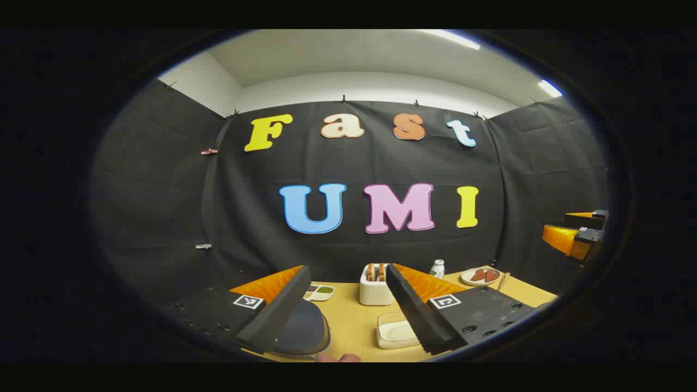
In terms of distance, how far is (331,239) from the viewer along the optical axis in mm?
837

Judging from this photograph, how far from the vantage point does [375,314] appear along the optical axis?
48.0cm

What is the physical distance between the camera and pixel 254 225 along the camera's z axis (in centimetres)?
82.4

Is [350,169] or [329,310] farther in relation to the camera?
[350,169]

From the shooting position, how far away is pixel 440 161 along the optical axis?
0.849 meters

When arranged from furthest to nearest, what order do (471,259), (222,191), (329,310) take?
(222,191), (471,259), (329,310)

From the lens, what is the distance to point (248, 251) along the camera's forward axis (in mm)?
818

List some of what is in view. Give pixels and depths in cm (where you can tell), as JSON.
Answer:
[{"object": "small divided dish", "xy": [321, 293], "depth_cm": 63.1}, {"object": "white toaster", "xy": [374, 288], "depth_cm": 52.2}, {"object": "dark rice cooker", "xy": [305, 329]}]

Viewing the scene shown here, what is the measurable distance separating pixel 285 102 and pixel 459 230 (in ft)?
4.458

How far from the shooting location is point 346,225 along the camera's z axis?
0.842m

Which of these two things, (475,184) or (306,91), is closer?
(475,184)

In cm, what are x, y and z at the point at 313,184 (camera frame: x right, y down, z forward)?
(-17.6, -7.6, 85.5)

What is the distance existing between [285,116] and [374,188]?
2.351 ft

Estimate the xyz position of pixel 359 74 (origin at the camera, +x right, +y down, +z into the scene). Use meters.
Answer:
(0.073, -1.020, 0.961)

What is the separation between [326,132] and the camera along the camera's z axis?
876 mm

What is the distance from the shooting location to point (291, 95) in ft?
3.089

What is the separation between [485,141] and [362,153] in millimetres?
841

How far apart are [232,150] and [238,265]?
79.9 cm
